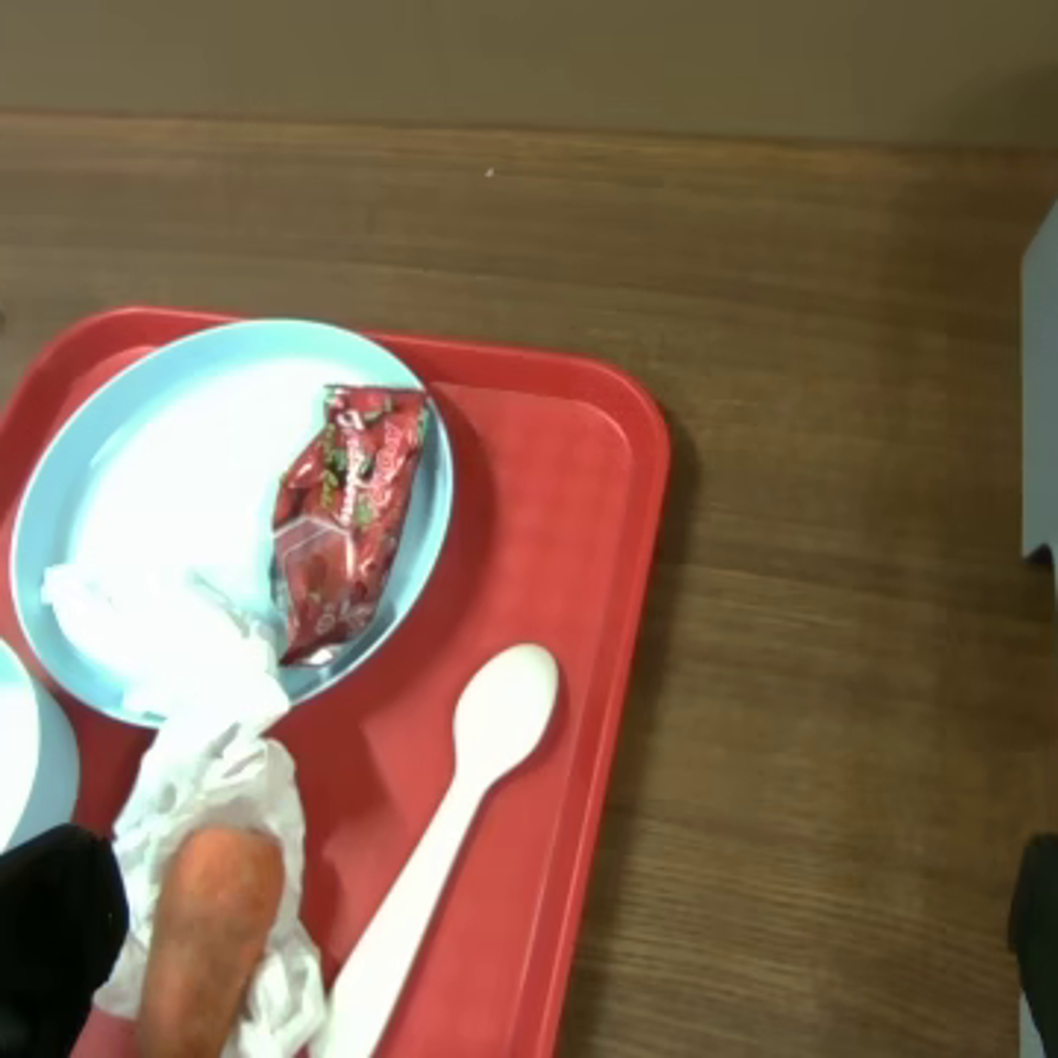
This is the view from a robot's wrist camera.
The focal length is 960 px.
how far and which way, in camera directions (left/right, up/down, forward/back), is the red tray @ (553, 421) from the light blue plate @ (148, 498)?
right by 17.5 cm, up by 3.2 cm, back by 0.5 cm

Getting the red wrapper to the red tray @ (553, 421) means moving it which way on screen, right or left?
right

